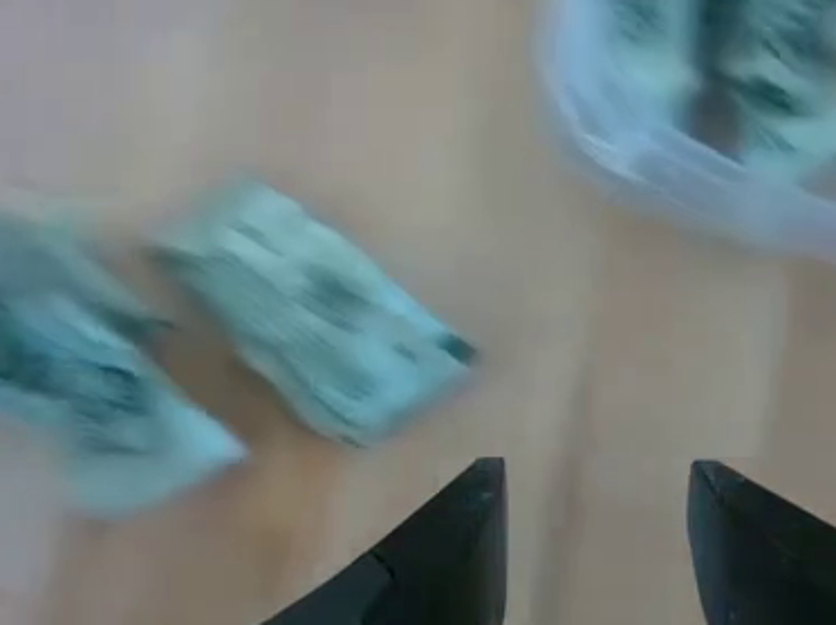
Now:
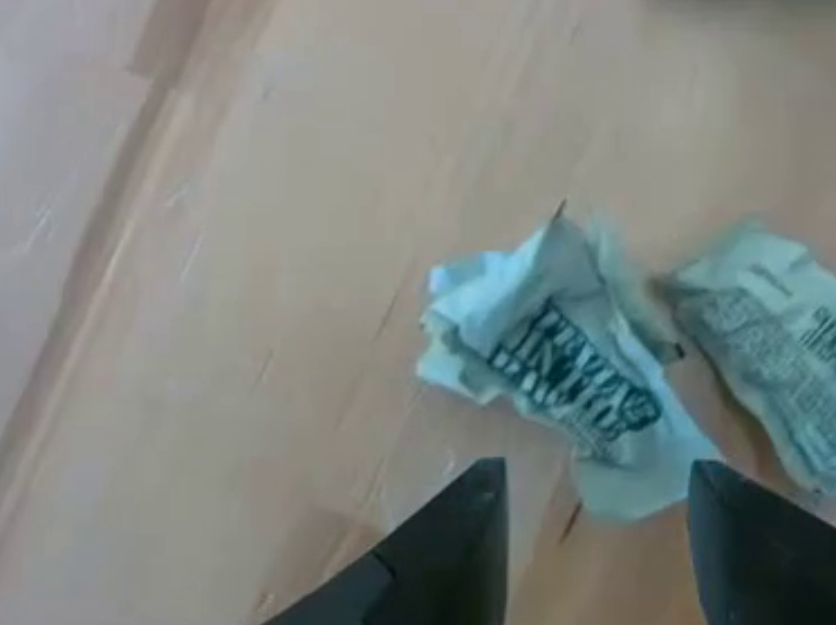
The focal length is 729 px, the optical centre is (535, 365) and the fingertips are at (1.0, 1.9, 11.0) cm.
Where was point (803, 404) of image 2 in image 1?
[308, 359]
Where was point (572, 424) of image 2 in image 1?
[54, 417]
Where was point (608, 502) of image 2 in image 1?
[121, 489]
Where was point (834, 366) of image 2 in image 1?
[332, 319]
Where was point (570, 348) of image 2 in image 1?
[23, 341]
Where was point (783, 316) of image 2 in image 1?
[273, 277]
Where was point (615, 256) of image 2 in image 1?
[56, 238]
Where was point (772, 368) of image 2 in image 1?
[270, 329]
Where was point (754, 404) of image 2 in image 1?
[265, 366]
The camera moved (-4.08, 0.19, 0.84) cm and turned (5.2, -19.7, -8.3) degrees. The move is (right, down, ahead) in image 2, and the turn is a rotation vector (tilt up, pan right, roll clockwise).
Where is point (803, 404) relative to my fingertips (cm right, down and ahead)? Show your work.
Match in image 1: (308, 359)
Lens distortion: small
Without the rotation = (308, 359) rotated by (-5.2, 19.7, 8.3) degrees = (563, 411)
Disparity in x = 563 - 803 = -240 px
Pixels from centre = 563 - 535 = 28 px
Depth = (focal length × move right - pixels from centre × move ahead) / disparity = (729 × (-4.08) - 28 × 0.84) / (-240) = (-2974.32 - 23.52) / (-240) = -2997.84 / (-240) = 12.5 cm
Right of the camera = (x - centre x) × depth / focal length = (803 - 535) × 12.5 / 729 = 4.6 cm
Down from the camera = (y - centre y) × depth / focal length = (404 - 365) × 12.5 / 729 = 0.7 cm
Offset = (right, down, depth) - fingertips = (4.6, 0.7, 12.5) - (1.0, 1.9, 11.0) = (3.6, -1.2, 1.5) cm
Is that point where the fingertips would close? no
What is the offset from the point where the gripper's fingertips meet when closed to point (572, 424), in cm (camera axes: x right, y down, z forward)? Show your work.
Match in image 1: (54, 417)
Lens distortion: small
Without the rotation = (54, 417) rotated by (-5.2, 19.7, 8.3) degrees = (348, 428)
Disparity in x = 348 - 572 = -224 px
Pixels from centre = 348 - 535 = -187 px
Depth = (focal length × move right - pixels from centre × move ahead) / disparity = (729 × (-4.08) - (-187) × 0.84) / (-224) = (-2974.32 - (-157.08)) / (-224) = -2817.24 / (-224) = 12.6 cm
Right of the camera = (x - centre x) × depth / focal length = (572 - 535) × 12.6 / 729 = 0.6 cm
Down from the camera = (y - centre y) × depth / focal length = (424 - 365) × 12.6 / 729 = 1.0 cm
Offset = (right, down, depth) - fingertips = (0.6, 1.0, 12.6) - (1.0, 1.9, 11.0) = (-0.4, -0.9, 1.6) cm
Is that point where the fingertips would close? no
